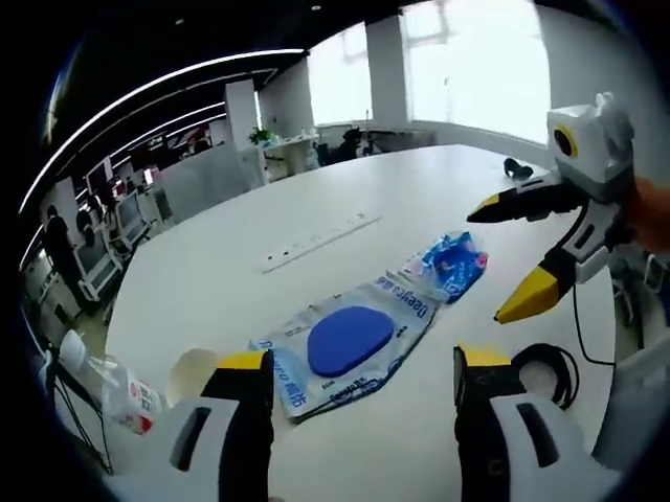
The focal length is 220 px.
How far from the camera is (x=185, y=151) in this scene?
364.9cm

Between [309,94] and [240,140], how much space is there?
2.075 meters

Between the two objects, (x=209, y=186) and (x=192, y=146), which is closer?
(x=209, y=186)

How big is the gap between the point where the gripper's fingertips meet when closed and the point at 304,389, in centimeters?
12.1

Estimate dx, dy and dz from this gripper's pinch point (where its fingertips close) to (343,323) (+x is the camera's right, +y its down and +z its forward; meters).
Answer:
(-0.013, 0.029, 0.135)

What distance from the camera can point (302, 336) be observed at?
0.248 m

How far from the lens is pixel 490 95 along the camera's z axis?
1.484 m

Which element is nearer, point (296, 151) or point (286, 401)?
point (286, 401)

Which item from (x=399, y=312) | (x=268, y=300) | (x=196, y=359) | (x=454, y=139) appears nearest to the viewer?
(x=196, y=359)

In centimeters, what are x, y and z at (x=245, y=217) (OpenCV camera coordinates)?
(-33.3, -12.2, 59.7)

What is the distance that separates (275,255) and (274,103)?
590.5 cm

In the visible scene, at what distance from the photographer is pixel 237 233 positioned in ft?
1.676

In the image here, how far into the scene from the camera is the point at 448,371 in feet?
0.671

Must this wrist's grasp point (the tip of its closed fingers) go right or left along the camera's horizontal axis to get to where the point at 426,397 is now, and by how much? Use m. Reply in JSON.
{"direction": "right", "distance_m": 0.073}

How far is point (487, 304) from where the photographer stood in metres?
0.273

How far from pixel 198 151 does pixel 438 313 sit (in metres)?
5.913

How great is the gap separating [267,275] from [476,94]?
2559mm

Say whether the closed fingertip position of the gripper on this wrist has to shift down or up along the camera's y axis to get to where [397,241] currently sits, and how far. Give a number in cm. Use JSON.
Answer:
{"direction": "up", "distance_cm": 8.3}

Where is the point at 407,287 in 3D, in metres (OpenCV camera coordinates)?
(0.068, 0.039, 0.288)

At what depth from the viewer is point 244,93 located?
12.229ft

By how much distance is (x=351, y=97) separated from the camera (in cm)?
285.3

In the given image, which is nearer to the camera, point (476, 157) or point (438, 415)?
point (438, 415)

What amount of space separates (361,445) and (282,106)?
587.1 centimetres

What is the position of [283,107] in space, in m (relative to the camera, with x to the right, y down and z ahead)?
(-1.759, -3.608, 4.195)

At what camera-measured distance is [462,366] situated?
8.4 centimetres

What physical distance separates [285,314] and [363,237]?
0.724ft

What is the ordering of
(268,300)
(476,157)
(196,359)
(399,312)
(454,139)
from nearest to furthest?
(196,359) < (399,312) < (268,300) < (476,157) < (454,139)
